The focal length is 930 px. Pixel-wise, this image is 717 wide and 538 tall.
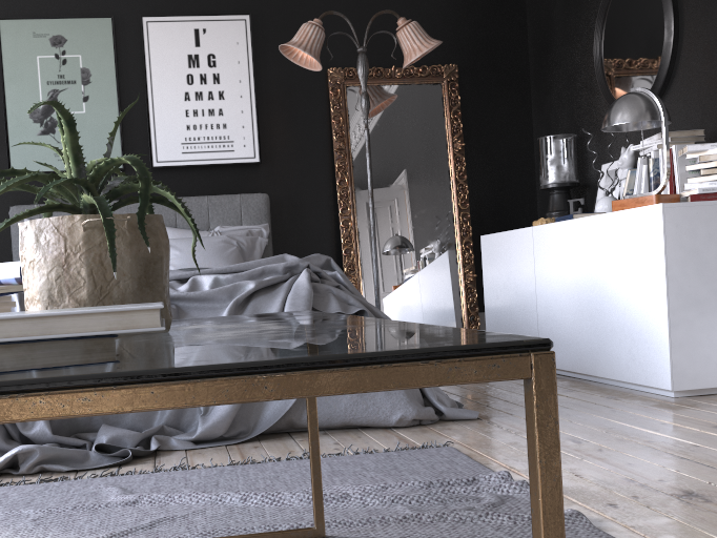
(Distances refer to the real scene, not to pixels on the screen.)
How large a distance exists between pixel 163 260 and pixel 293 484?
61.0 inches

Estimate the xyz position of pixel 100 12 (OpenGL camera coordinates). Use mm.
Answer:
(-1819, 1808, -6597)

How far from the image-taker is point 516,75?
7.23 meters

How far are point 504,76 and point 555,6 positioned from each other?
66cm

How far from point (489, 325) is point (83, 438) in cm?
346

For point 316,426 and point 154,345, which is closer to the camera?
point 154,345

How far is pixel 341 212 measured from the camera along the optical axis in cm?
678

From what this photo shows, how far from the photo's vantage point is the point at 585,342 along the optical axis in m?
5.05

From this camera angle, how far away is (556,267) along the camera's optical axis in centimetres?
536

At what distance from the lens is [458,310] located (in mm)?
6895

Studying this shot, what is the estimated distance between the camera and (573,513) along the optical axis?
2.29 meters

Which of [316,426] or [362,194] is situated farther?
[362,194]

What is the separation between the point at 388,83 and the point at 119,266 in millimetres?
5731

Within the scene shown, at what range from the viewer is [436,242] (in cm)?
692

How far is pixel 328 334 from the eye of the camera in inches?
45.2

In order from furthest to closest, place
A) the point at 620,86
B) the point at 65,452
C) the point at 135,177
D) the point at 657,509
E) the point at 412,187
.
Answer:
the point at 412,187 > the point at 620,86 > the point at 65,452 > the point at 657,509 > the point at 135,177

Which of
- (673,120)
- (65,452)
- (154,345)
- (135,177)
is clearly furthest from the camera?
(673,120)

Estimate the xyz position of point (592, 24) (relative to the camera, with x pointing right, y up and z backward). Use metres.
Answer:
(1.51, 1.58, -6.22)

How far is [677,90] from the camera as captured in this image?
5.28 metres

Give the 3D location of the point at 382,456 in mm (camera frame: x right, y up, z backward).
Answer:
(83, -660, -3257)

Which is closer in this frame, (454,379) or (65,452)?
(454,379)

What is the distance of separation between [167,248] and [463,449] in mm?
2077

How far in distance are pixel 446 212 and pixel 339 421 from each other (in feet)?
10.9
